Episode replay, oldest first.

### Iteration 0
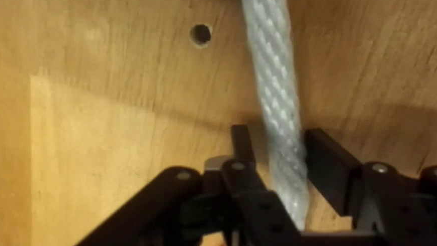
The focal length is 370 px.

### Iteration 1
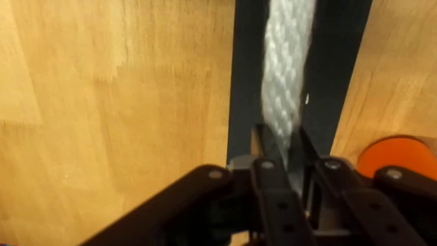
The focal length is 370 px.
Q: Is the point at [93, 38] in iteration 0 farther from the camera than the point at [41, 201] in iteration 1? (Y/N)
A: N
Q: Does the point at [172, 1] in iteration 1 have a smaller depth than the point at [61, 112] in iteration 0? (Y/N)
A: N
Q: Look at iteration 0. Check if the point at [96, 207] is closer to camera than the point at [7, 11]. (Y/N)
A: N
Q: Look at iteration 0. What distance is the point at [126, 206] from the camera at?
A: about 10.4cm
